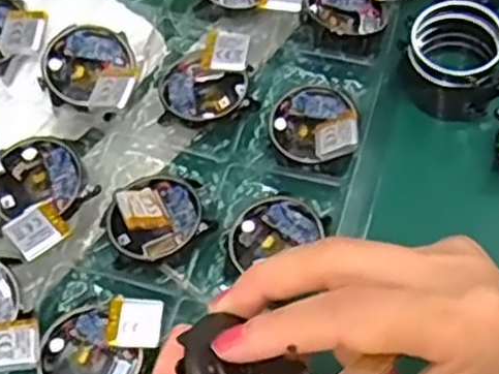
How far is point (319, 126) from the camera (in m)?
0.367
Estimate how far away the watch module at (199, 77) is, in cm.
38.0
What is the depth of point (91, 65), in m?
0.372
